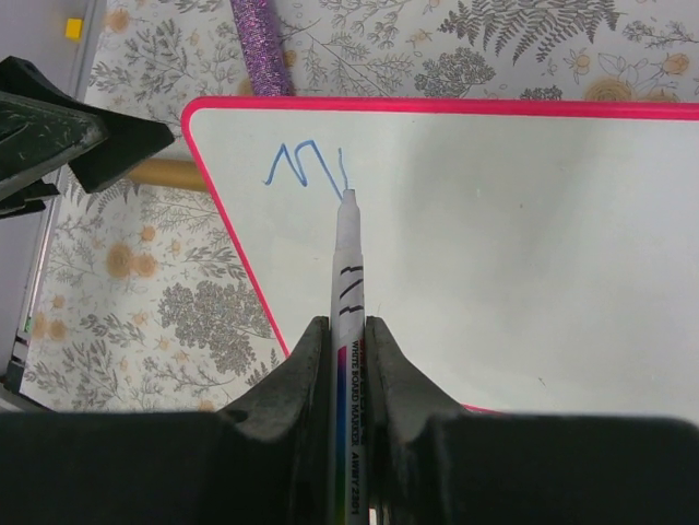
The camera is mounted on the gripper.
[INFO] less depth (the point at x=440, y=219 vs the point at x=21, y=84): point at x=440, y=219
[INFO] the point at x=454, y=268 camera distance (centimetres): 30.1
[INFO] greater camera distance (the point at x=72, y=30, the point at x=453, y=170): point at x=72, y=30
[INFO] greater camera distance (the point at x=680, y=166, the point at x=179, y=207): point at x=179, y=207
